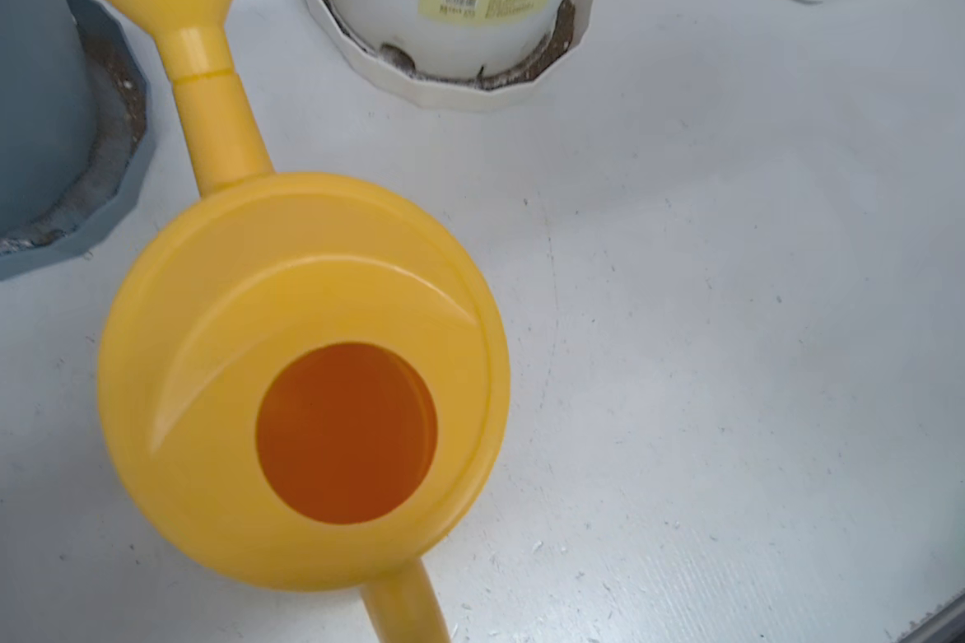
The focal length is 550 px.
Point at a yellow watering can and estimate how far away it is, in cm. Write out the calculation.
Position in the image: (312, 249)
Opposite edges: (109, 318), (493, 301)
Apparent size = √((493 − 109)² + (318 − 301)²) = 384 px
Real size ≈ 8.5 cm
Distance = focal length × real size ÷ apparent size = 550 × 8.5 ÷ 384 = 12.2 cm
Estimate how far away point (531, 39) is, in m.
0.287
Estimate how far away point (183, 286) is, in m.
0.116
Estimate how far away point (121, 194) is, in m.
0.241
